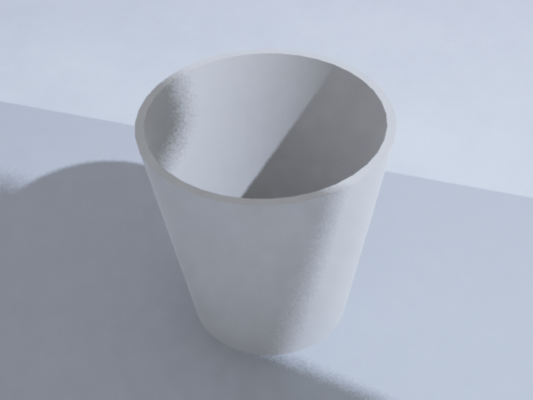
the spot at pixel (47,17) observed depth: 51 centimetres.
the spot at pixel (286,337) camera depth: 31 centimetres.
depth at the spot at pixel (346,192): 26 centimetres.
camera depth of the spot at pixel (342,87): 31 centimetres.
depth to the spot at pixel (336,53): 47 centimetres.
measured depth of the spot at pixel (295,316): 30 centimetres.
